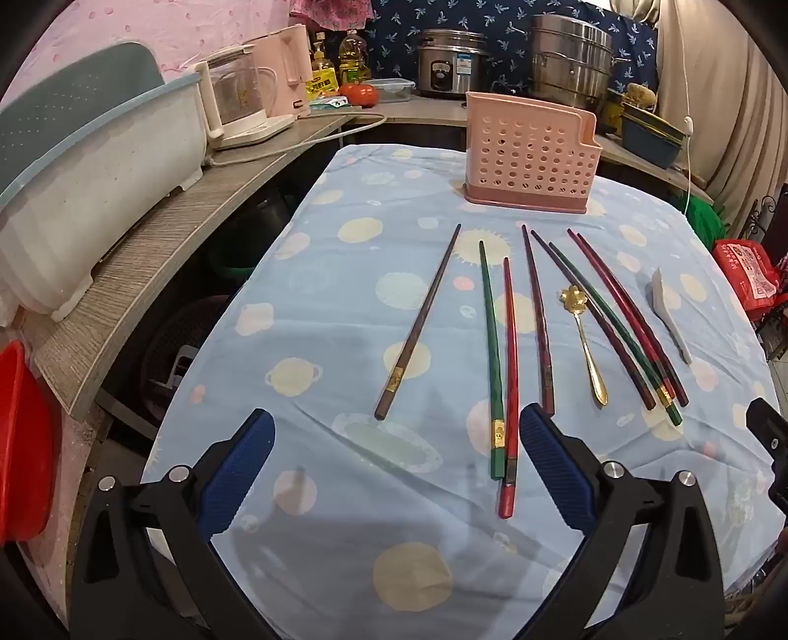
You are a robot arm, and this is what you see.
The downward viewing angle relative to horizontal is 50°.
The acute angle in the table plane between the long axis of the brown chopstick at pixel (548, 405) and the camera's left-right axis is 79°.
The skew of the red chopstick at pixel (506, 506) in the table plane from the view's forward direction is 11°.
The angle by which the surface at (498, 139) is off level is 90°.
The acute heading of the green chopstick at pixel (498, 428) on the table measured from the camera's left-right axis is 86°.
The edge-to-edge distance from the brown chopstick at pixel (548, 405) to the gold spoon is 1.8 cm.
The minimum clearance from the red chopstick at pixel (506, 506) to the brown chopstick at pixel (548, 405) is 1.8 cm.
